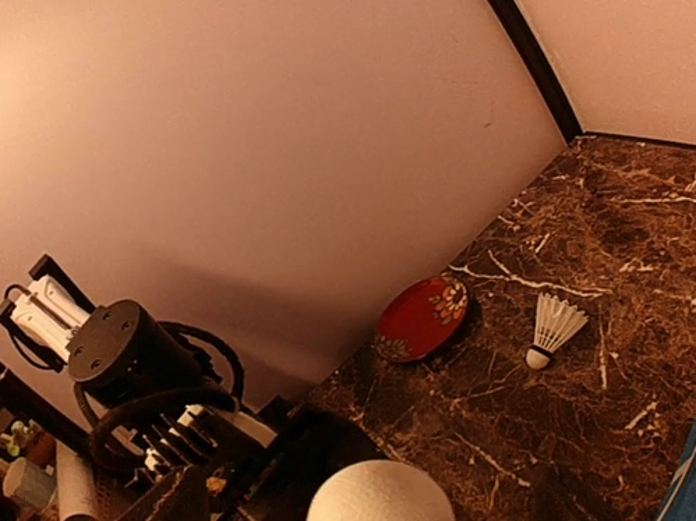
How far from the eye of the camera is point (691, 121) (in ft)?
1.84

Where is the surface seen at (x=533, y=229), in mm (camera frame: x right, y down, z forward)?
(278, -47, 681)

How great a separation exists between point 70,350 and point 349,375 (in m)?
0.51

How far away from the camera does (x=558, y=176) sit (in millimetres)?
734

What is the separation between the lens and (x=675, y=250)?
0.47m

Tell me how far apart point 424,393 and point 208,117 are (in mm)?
467

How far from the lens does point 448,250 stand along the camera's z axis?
809 millimetres

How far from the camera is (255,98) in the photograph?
0.64 meters

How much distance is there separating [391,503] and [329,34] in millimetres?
685

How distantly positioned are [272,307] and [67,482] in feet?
1.46

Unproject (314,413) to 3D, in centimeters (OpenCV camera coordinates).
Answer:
(-1.7, 7.6, 23.0)

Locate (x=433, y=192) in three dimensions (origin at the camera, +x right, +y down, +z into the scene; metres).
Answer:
(0.140, -0.111, 0.772)

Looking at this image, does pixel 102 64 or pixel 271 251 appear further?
pixel 271 251

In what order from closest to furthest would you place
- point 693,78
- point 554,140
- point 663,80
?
point 693,78, point 663,80, point 554,140

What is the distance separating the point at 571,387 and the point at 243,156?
1.684 feet

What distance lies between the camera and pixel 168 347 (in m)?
0.24

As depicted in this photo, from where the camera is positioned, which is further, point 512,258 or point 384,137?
point 384,137

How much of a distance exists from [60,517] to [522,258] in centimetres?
76.6

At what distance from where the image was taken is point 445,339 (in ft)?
2.01

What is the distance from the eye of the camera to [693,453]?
0.987ft

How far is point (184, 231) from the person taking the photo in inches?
25.59

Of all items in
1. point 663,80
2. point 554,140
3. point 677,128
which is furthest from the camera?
point 554,140

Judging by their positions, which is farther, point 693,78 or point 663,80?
point 663,80
